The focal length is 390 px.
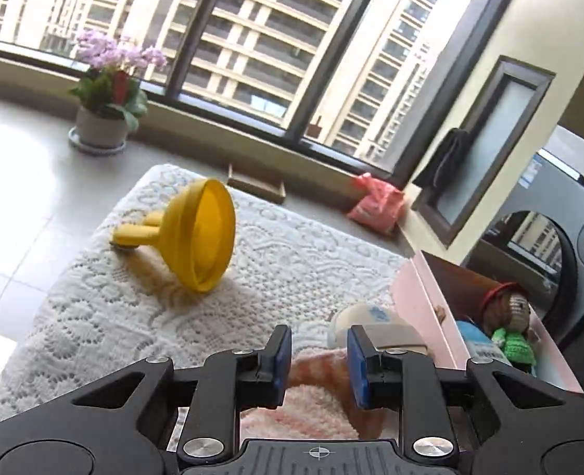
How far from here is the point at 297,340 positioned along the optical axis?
345 millimetres

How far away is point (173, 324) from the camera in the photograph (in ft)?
0.975

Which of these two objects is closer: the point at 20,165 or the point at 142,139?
the point at 20,165

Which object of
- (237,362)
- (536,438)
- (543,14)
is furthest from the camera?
(543,14)

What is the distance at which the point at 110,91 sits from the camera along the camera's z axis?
1441 millimetres

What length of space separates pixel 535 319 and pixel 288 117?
1.784 m

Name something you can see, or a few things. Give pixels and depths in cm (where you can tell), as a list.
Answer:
- lace tablecloth (109,313)
- potted flower (109,100): 145.6 cm
- towel (317,399)
- box (426,308): 39.4 cm

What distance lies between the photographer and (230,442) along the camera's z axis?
6.2 centimetres

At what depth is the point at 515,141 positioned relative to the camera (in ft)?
4.851

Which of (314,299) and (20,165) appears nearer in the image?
(314,299)

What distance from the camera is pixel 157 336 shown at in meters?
0.280

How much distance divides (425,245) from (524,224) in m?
0.707

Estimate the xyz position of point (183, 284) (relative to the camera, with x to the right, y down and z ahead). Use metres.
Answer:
(-0.093, 0.040, 0.326)

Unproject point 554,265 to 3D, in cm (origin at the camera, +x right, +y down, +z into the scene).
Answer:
(81.6, 8.8, 101.7)

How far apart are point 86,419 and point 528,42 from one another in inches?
82.89

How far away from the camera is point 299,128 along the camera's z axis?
2020mm

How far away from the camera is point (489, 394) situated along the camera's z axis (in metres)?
0.073

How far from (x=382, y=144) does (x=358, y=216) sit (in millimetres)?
478
